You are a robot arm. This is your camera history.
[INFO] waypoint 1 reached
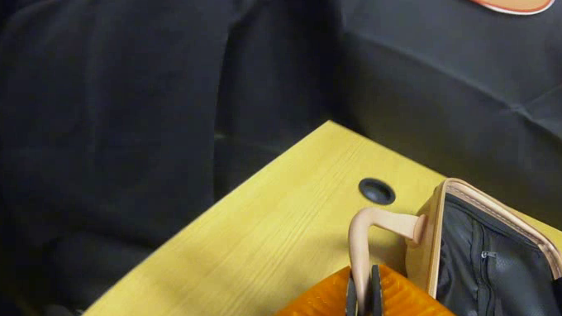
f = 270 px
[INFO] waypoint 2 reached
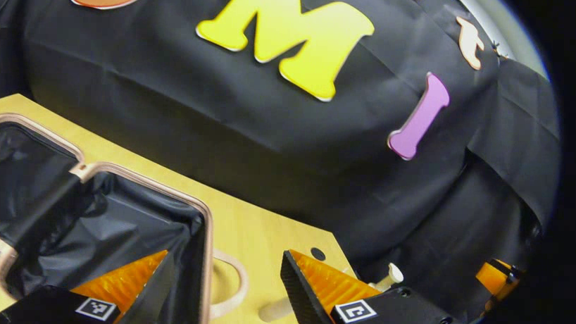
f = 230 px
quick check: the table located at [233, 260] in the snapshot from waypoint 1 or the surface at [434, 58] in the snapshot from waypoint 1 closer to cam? the table located at [233, 260] in the snapshot from waypoint 1
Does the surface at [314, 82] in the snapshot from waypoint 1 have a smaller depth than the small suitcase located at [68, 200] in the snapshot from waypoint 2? no
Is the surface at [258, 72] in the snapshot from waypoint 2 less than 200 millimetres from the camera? no
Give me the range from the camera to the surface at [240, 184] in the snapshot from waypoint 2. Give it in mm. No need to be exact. 524 millimetres
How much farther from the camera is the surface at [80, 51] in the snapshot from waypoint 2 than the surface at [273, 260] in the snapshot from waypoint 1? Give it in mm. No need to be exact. 75 millimetres
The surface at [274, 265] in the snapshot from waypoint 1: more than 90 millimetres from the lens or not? yes
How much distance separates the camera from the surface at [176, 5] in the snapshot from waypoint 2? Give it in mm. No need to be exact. 298 millimetres
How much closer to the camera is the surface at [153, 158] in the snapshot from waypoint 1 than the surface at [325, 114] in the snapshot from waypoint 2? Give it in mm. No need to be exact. 66 millimetres
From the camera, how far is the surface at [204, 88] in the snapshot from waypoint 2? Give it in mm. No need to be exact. 392 millimetres
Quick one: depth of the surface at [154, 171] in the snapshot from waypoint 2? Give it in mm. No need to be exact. 417 millimetres
